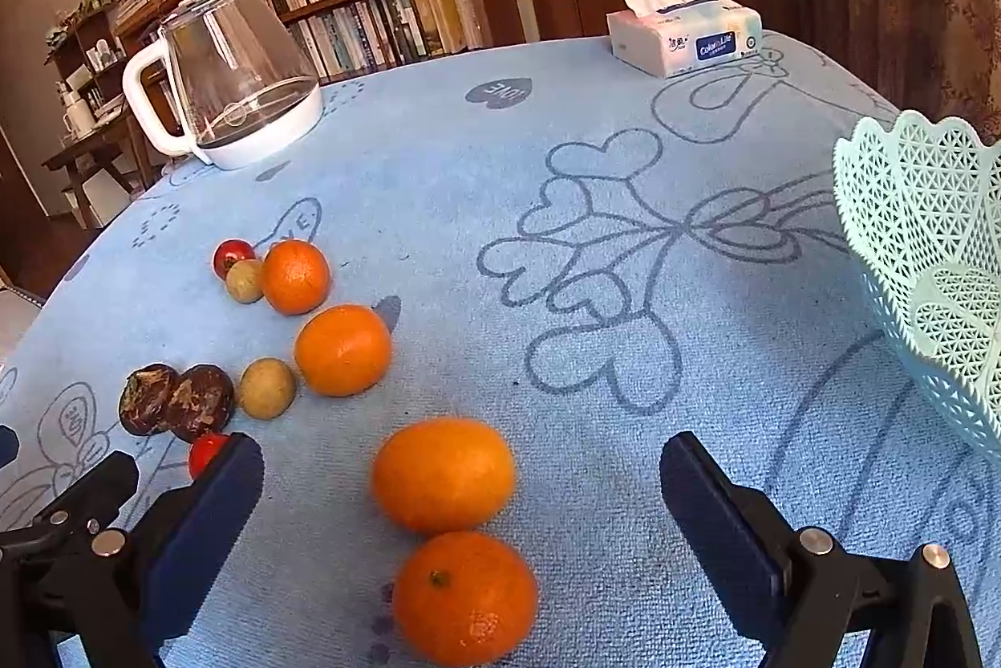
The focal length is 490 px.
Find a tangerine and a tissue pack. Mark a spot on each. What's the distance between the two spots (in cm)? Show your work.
Tangerine: pixel (293, 271), depth ≈ 24.3 cm
Tissue pack: pixel (682, 25), depth ≈ 34.1 cm
Offset across the image ≈ 35.1 cm
Depth offset = 34.1 - 24.3 = 9.8 cm
Total distance = √(offset across the image² + depth offset²) = √(35.1² + 9.8²) = 36.4 cm
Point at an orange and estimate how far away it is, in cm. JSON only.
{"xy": [463, 594], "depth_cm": 10.7}
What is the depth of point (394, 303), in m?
0.245
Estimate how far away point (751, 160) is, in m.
0.252
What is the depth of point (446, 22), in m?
1.164
